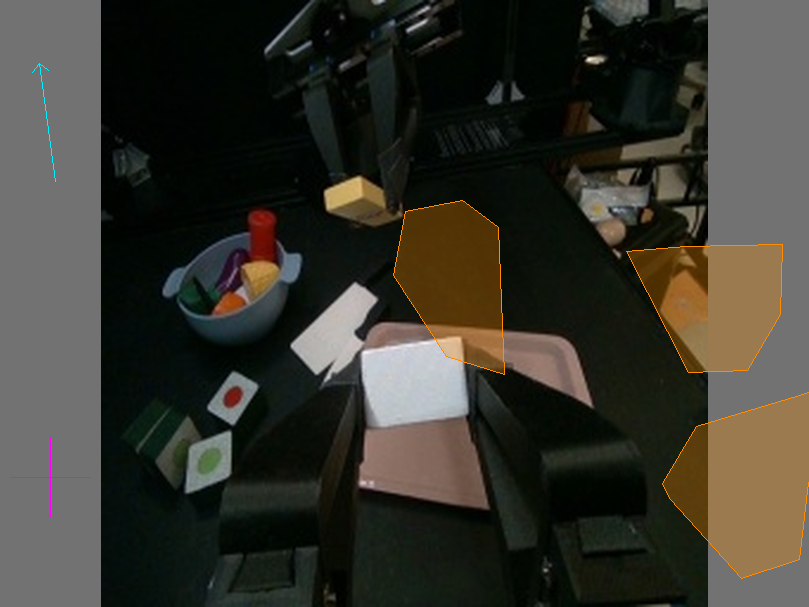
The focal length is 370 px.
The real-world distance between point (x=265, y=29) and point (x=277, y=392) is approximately 54.5 centimetres.
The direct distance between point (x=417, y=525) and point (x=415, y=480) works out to 2.8 centimetres.
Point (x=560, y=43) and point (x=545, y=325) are 52.6 centimetres apart.
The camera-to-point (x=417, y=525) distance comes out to 30.6 centimetres.
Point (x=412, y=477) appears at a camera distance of 32.5 centimetres.
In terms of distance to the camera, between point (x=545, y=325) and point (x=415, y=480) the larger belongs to point (x=545, y=325).
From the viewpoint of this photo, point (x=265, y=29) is 67.8 centimetres away.
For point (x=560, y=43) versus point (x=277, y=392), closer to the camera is point (x=277, y=392).
